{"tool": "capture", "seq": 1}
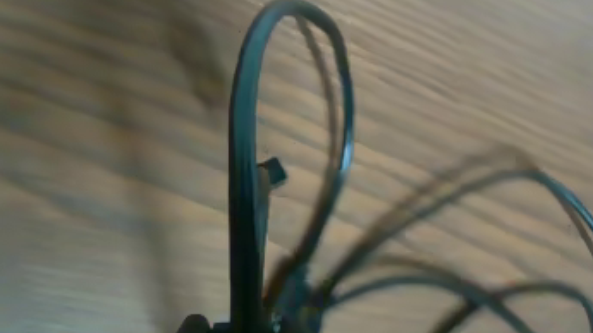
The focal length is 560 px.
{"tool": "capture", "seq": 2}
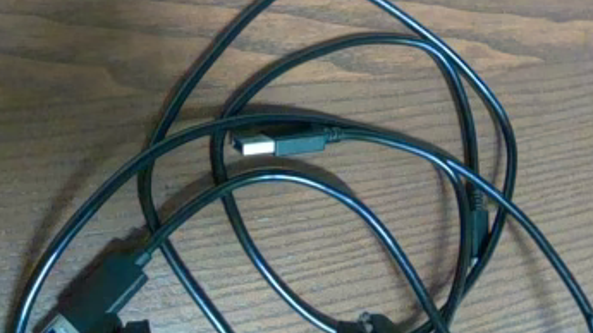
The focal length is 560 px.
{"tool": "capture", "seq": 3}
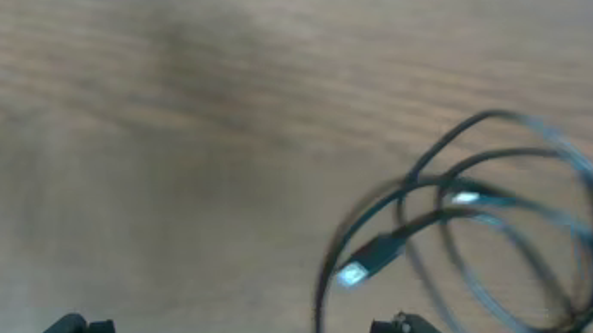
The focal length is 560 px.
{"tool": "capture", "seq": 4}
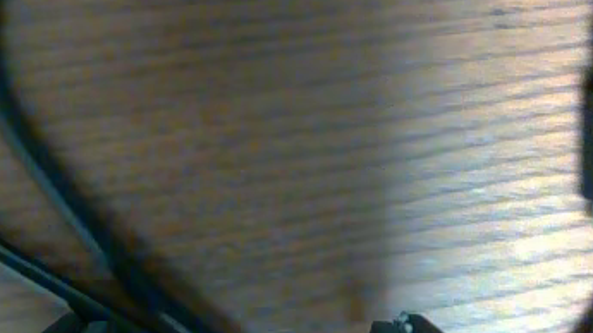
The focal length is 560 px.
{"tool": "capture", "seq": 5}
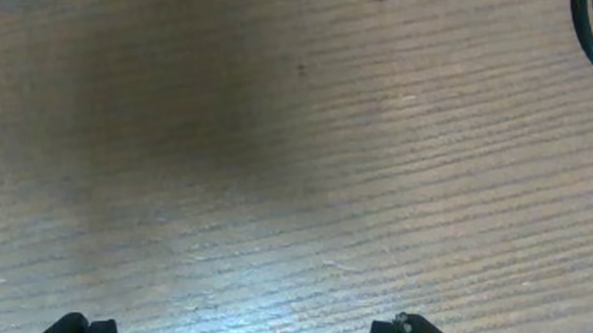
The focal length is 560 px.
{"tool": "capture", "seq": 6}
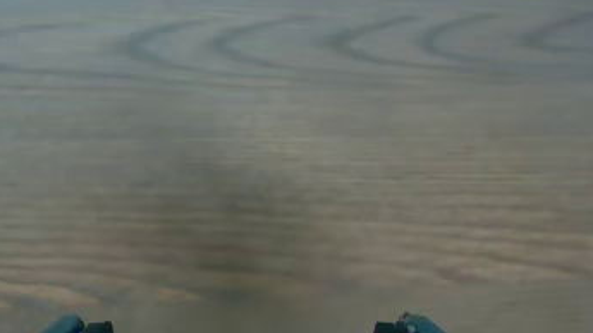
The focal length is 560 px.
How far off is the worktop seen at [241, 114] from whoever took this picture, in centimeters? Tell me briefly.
Looks like 48.5 cm.

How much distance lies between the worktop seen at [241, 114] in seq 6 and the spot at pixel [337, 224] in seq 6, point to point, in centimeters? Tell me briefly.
I'd say 13.0 cm.

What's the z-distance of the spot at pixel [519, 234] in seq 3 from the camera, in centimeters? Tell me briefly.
Estimated at 38.2 cm.

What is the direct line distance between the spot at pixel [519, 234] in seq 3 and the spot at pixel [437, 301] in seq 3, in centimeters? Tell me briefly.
My estimate is 7.8 cm.

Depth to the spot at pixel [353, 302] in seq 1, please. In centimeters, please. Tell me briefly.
24.2 cm, roughly.

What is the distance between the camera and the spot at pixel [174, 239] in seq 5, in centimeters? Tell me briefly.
Estimated at 17.8 cm.

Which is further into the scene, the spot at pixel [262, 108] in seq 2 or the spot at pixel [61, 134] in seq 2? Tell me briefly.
It's the spot at pixel [262, 108] in seq 2.

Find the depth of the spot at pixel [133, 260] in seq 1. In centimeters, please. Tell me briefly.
I'd estimate 19.8 cm.

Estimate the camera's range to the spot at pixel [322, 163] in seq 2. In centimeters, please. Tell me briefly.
Approximately 22.7 cm.

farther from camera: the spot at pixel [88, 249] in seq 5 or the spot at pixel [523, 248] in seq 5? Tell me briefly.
It's the spot at pixel [523, 248] in seq 5.

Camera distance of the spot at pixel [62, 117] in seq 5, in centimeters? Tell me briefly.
Looks like 17.3 cm.

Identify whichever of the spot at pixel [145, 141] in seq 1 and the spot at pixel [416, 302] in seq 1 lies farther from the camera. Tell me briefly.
The spot at pixel [416, 302] in seq 1 sits farther back.

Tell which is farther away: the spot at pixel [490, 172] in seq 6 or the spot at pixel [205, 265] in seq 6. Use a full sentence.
The spot at pixel [490, 172] in seq 6 is the farther one.

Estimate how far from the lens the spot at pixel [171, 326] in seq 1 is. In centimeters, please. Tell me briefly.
About 20.3 cm.

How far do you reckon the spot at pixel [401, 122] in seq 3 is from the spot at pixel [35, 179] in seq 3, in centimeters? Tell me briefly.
Roughly 23.7 cm.

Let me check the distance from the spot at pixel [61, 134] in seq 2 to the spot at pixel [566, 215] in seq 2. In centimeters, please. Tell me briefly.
About 23.4 cm apart.

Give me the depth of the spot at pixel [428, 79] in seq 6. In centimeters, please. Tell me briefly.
Somewhere near 53.0 cm.

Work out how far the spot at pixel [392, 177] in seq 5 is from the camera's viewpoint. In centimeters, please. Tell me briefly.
It's about 19.5 cm away.

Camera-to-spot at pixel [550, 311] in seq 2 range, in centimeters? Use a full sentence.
The spot at pixel [550, 311] in seq 2 sits about 27.0 cm away.

